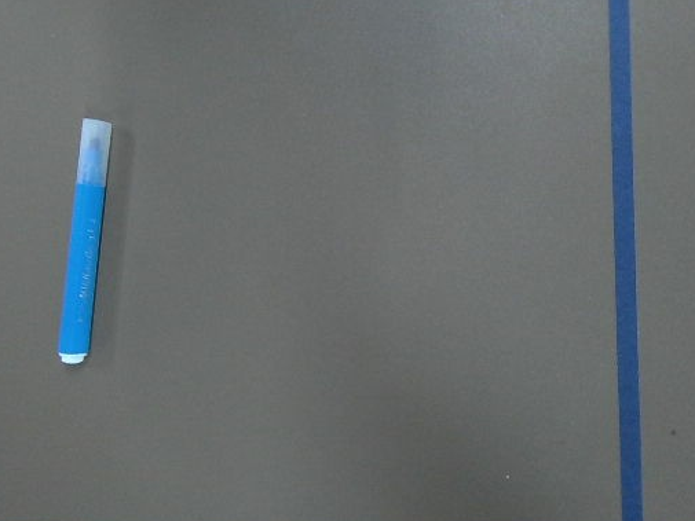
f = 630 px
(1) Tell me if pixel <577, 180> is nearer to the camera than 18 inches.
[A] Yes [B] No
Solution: A
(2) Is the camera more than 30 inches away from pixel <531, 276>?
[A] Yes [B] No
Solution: B
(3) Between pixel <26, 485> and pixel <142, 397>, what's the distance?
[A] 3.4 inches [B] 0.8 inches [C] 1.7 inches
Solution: A
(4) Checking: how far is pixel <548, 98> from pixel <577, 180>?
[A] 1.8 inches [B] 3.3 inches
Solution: A
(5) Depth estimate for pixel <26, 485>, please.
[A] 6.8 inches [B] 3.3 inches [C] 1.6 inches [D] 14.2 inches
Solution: D
